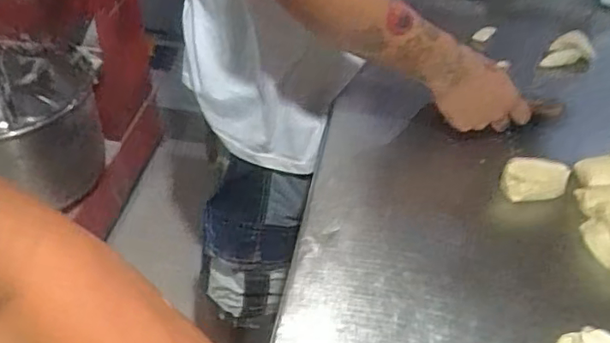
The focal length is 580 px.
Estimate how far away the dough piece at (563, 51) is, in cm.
87.4
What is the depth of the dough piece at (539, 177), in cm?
64.8
